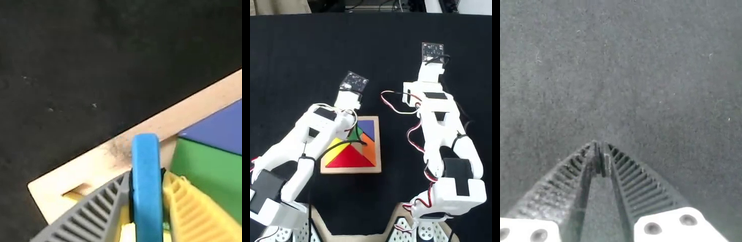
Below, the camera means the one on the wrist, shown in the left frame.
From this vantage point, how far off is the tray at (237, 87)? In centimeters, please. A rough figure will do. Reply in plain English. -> The depth of the tray at (237, 87) is 12 cm.
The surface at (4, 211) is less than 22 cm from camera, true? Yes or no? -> yes
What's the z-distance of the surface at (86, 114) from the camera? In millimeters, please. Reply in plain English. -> The depth of the surface at (86, 114) is 138 mm.
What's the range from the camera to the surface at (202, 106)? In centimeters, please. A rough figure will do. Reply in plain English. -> The estimated depth of the surface at (202, 106) from the camera is 13 cm.
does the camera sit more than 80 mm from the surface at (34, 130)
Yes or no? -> yes
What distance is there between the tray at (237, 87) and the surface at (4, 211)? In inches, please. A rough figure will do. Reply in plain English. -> Measured in 3D, the distance from the tray at (237, 87) to the surface at (4, 211) is 4 in.
